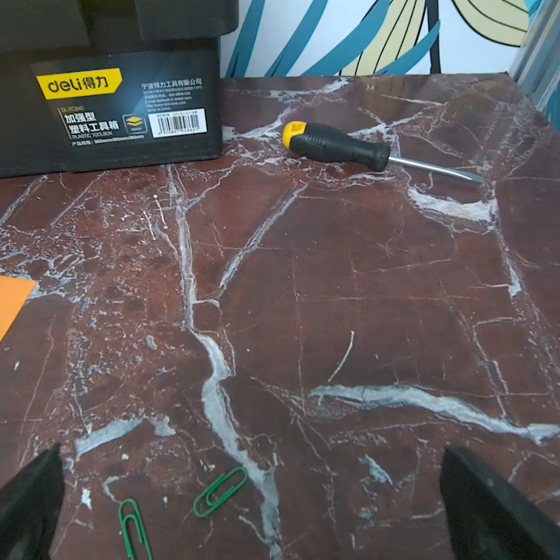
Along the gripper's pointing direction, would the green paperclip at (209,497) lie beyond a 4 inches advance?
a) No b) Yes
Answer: a
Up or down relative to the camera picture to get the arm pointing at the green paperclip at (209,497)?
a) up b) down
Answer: b
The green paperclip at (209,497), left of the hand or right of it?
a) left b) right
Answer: a
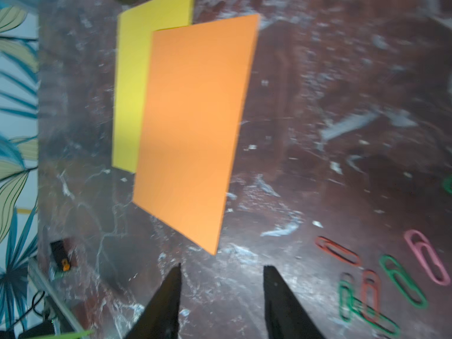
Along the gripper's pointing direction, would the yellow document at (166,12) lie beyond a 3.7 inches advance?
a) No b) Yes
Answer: b
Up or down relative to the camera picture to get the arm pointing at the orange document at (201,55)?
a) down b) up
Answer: b
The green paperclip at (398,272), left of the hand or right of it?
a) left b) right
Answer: b
